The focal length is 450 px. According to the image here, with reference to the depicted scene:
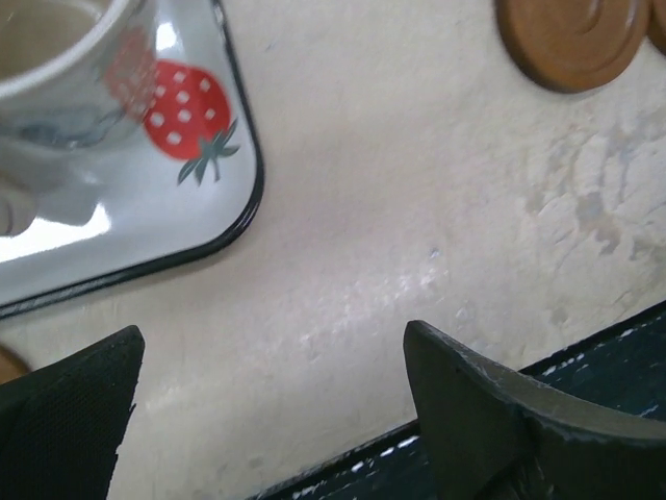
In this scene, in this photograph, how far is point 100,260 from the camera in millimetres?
211

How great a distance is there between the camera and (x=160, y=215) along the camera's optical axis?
22.3 cm

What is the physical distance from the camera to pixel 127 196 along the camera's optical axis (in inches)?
8.56

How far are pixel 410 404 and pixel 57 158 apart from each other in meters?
0.243

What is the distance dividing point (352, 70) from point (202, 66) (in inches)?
3.31

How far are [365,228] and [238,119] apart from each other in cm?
9.5

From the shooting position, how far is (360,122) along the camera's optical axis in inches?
10.20

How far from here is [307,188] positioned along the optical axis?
25.2cm

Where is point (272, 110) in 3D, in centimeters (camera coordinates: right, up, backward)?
(-3.4, 7.6, -24.2)

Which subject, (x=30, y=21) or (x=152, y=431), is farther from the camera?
(x=152, y=431)

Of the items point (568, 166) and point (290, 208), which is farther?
point (568, 166)

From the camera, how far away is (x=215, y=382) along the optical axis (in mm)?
244

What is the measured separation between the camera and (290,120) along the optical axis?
24.6 centimetres

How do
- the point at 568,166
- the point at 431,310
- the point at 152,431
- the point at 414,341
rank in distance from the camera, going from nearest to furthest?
1. the point at 414,341
2. the point at 152,431
3. the point at 431,310
4. the point at 568,166

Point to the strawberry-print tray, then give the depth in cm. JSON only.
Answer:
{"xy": [164, 214], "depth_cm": 22.4}

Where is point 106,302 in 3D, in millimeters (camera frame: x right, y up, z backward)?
(-117, -27, -222)

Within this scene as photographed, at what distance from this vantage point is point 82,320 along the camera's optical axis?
219 mm

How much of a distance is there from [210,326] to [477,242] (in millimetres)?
172
